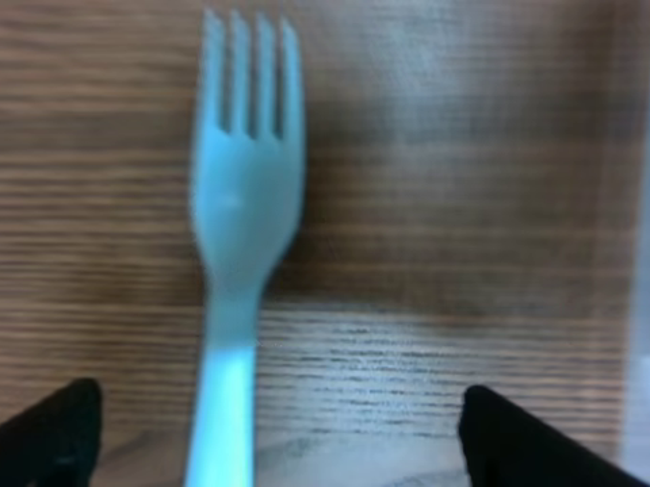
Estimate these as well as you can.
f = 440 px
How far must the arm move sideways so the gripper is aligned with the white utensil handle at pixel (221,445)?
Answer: 17 millimetres left.
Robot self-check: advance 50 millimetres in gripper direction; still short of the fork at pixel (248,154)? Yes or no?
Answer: No
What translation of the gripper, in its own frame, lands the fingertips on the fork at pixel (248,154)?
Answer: 8 millimetres left / 46 millimetres up / 30 millimetres forward.
